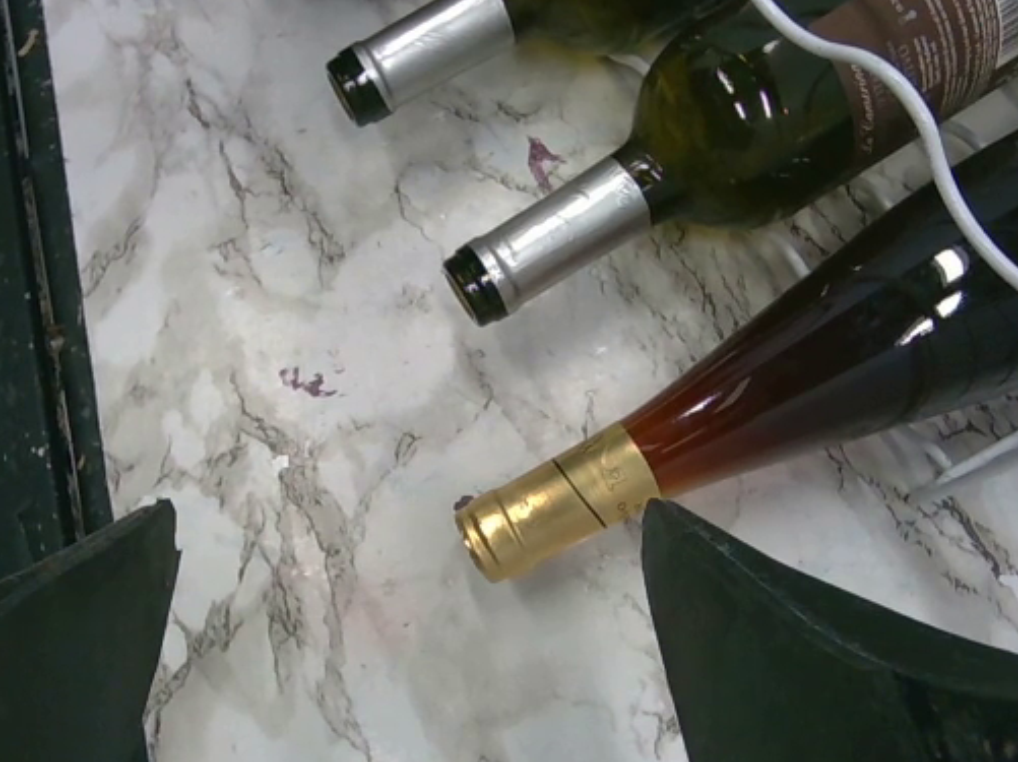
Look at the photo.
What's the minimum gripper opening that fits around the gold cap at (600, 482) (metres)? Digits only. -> 0.03
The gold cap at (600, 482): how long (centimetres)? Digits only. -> 6
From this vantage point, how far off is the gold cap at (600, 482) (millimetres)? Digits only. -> 250
